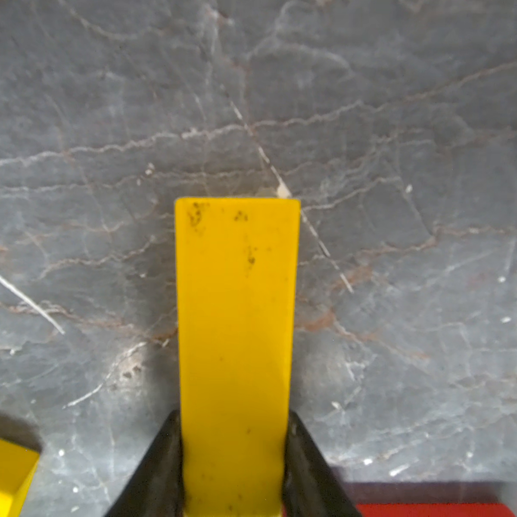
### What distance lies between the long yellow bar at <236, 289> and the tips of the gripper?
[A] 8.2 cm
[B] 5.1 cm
[B]

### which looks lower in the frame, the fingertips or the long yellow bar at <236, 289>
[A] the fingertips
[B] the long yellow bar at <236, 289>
[A]

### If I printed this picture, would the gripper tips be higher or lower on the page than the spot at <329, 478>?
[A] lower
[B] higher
[B]

